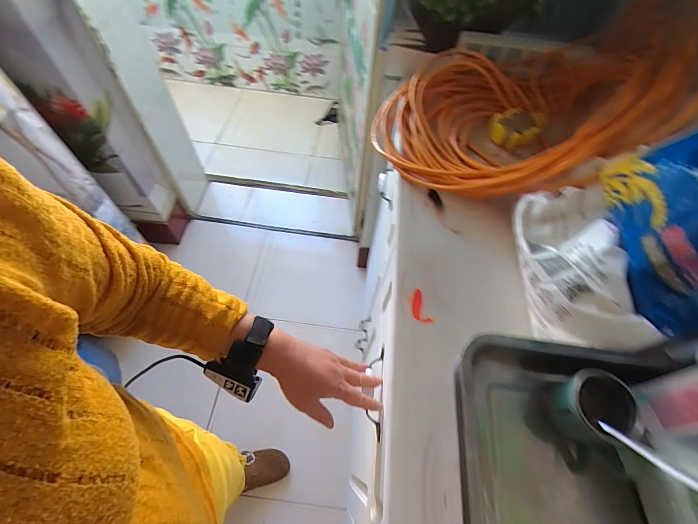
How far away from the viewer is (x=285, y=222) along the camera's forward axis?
165.5cm

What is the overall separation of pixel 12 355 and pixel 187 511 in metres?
0.21

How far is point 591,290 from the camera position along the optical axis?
0.38m

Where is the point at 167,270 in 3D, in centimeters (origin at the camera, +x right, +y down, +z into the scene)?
(-20.6, 1.0, 36.9)

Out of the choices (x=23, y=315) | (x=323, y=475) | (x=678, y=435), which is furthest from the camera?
(x=323, y=475)

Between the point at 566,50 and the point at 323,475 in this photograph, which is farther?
the point at 323,475

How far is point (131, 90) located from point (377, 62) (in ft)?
3.31

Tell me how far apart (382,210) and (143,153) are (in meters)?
0.94

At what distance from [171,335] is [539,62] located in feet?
2.60

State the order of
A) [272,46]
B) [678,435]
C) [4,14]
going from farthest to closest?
[272,46] → [4,14] → [678,435]

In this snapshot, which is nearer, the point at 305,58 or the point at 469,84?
the point at 469,84

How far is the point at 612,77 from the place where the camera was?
0.61 meters

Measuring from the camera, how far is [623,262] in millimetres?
366

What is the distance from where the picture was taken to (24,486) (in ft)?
0.52

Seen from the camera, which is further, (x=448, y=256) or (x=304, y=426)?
(x=304, y=426)

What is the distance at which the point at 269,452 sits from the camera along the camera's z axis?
1.11 metres

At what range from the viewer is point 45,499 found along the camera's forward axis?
0.534ft

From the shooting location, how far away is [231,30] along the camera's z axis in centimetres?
190.7

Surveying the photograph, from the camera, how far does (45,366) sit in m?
0.18

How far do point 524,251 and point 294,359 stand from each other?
0.34 m

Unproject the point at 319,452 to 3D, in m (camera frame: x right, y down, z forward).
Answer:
(-0.100, 0.652, 1.115)

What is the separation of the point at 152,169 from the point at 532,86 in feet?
4.39

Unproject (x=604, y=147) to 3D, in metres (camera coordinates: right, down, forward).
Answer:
(0.366, -0.163, 0.467)
